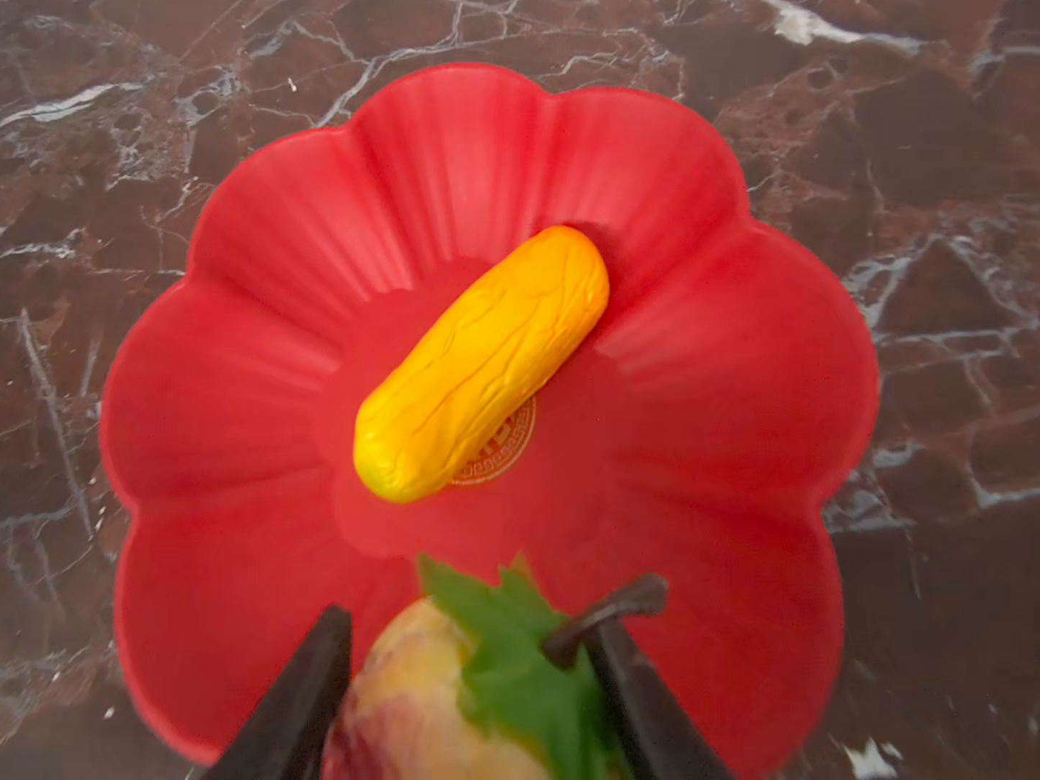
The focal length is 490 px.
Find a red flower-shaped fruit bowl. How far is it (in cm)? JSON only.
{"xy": [678, 452], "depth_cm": 17.5}
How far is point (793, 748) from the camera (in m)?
0.11
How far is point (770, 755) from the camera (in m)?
0.12
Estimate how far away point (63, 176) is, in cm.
31.1
